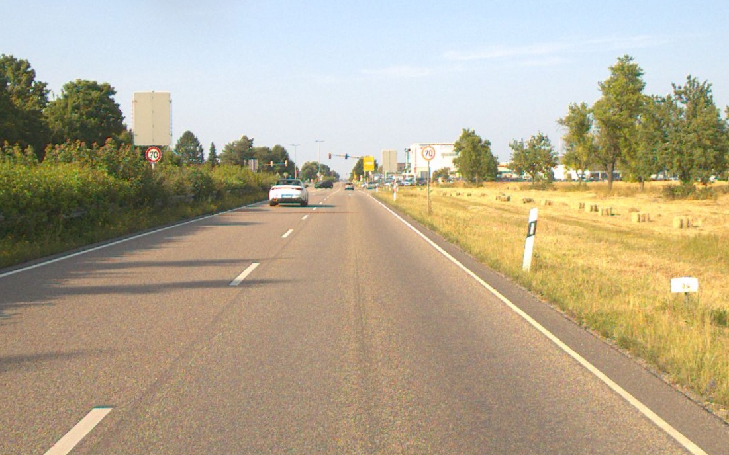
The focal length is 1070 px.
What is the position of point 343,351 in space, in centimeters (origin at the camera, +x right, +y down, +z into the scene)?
(-19, 103, 942)

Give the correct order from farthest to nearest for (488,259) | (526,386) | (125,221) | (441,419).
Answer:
1. (125,221)
2. (488,259)
3. (526,386)
4. (441,419)

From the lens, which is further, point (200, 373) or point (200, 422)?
point (200, 373)

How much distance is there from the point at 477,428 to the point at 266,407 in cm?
145

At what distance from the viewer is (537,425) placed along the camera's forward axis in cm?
670

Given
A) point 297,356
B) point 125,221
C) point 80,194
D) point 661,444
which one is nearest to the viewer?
point 661,444

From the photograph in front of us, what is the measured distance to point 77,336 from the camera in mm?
10172

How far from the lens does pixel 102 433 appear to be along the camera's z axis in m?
6.43

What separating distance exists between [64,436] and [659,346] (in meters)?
5.77

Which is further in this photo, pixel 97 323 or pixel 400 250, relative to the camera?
pixel 400 250

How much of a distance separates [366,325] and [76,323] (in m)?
2.99

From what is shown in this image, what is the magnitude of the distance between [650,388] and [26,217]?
16.5m

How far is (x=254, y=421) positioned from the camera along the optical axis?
677 centimetres

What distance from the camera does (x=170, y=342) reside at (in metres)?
9.91

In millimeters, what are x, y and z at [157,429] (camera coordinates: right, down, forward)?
(-1254, 1164, 6536)

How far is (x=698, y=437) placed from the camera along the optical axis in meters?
6.38

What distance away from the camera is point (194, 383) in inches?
313

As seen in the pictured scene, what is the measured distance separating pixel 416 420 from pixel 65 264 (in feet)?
41.6

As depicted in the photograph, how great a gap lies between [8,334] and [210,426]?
172 inches

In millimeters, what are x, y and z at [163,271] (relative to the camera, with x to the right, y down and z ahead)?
(-3211, 665, 17137)

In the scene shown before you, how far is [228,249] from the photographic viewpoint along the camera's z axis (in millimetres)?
22122

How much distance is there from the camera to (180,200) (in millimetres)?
40259

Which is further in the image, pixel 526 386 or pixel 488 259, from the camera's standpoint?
pixel 488 259
